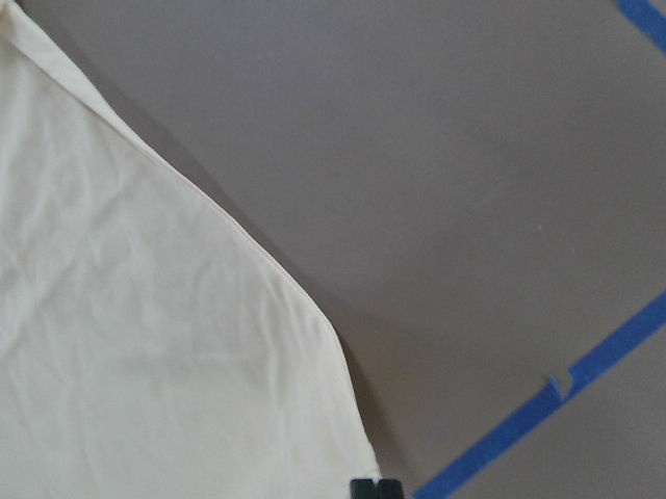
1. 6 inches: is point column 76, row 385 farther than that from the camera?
Yes
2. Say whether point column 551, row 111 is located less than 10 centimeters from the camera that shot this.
No
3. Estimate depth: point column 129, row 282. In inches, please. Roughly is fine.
Somewhere near 10 inches.
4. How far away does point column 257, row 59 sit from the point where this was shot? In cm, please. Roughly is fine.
The depth is 23 centimeters.
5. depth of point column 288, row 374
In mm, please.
I'd say 225 millimeters.
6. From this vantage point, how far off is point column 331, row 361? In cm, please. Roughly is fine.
I'd estimate 22 centimeters.
